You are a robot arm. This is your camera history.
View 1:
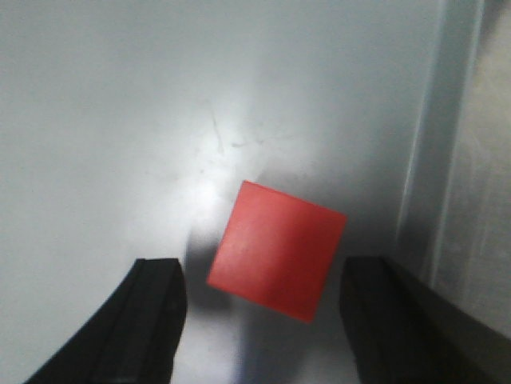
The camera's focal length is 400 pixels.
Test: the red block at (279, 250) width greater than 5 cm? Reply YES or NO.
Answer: NO.
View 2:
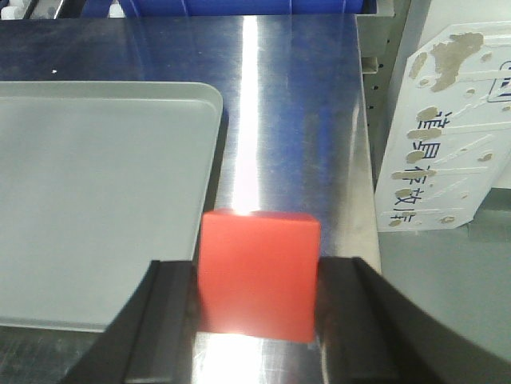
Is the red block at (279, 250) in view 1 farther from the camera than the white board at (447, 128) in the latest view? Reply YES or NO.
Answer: NO.
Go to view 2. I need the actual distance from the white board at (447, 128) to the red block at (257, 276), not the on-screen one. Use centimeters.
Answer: 85.8
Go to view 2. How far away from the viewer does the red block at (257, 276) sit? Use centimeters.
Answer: 10.4
